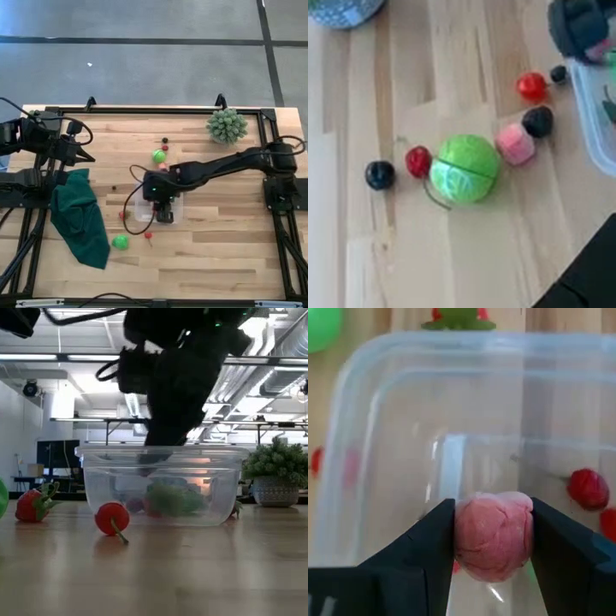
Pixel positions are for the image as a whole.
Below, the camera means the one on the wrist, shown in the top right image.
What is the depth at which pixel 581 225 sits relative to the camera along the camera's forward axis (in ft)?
1.266

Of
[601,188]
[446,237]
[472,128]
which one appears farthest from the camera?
[472,128]

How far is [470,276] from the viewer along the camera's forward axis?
0.406m

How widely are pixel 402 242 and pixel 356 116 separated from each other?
0.490 feet

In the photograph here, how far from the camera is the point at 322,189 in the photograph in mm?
514

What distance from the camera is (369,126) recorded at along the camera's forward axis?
530 mm

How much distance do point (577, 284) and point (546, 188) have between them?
1.135 ft

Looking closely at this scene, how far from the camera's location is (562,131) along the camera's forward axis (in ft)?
1.419

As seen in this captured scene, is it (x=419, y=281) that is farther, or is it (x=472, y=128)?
(x=472, y=128)

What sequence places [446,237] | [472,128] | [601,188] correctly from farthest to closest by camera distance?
[472,128]
[446,237]
[601,188]

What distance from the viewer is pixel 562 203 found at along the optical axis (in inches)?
15.79

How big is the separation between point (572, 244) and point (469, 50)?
8.96 inches

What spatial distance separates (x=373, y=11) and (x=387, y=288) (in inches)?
11.89

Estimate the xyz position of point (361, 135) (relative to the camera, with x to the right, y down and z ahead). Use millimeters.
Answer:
(-86, -17, 527)

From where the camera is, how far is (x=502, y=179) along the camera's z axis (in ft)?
1.427

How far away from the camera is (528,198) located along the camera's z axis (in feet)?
1.364

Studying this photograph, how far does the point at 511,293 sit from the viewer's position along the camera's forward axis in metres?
0.385

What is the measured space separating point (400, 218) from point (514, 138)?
0.113 metres

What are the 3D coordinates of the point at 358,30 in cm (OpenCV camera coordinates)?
(-10.3, -12.9, 61.1)

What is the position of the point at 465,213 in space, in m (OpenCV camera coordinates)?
(0.005, 0.046, 0.435)

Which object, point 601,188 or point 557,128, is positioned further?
point 557,128

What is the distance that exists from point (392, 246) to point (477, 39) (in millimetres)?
206
